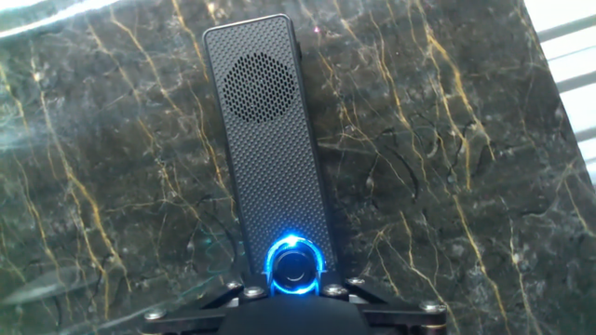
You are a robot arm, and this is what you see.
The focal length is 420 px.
* **camera-to-point at 246,197 distance:** 235 millimetres
* **nearest pick (the lit knob at 295,267, the point at 200,247):** the lit knob at 295,267
* **the point at 138,269 range from camera:** 327 millimetres
* **sensor-to-point at 224,89 distance:** 232 millimetres
* **3D distance between the point at 224,89 and the point at 541,270:** 265 millimetres
* **the point at 321,202 depth from viewpoint:** 232 millimetres
* **depth to the point at 466,71:** 314 millimetres
